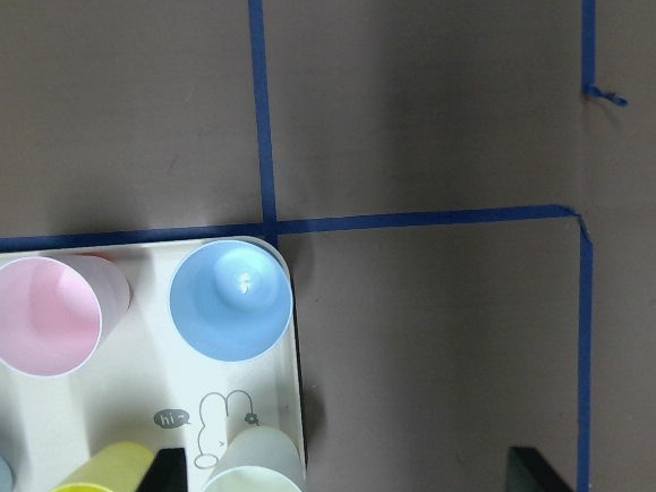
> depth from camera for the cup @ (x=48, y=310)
14.9 inches or so.
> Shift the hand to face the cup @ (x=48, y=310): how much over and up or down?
Jog 8.0 inches left and 0.1 inches up.
